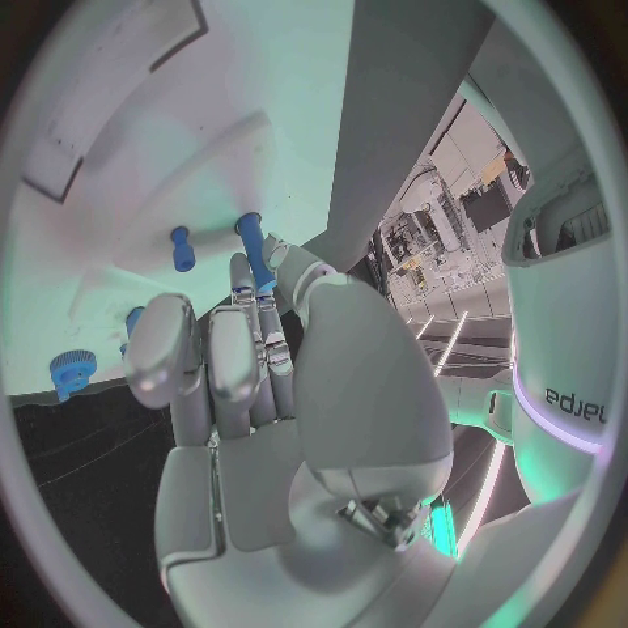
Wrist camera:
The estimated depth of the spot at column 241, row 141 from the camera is 7.0 centimeters.
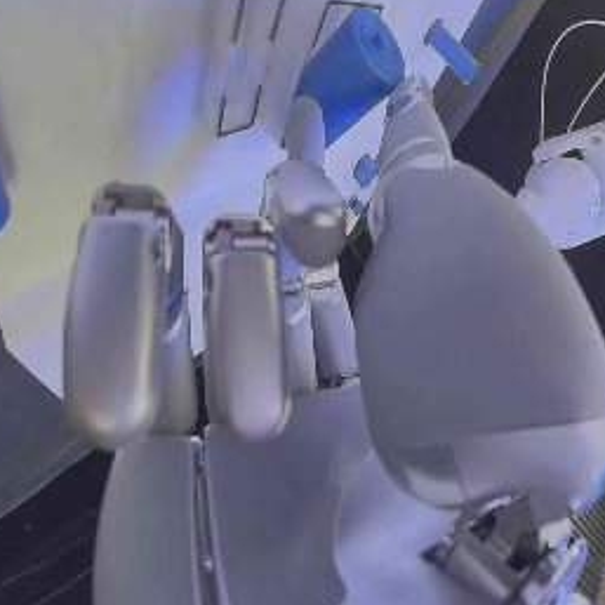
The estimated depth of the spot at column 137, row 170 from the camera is 12.0 centimeters.
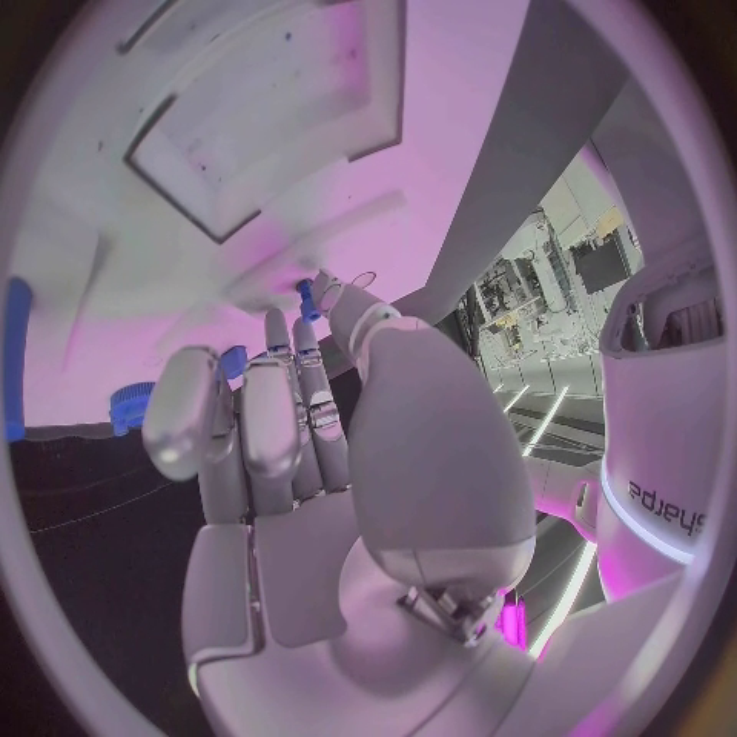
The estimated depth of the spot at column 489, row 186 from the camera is 11.6 centimeters.
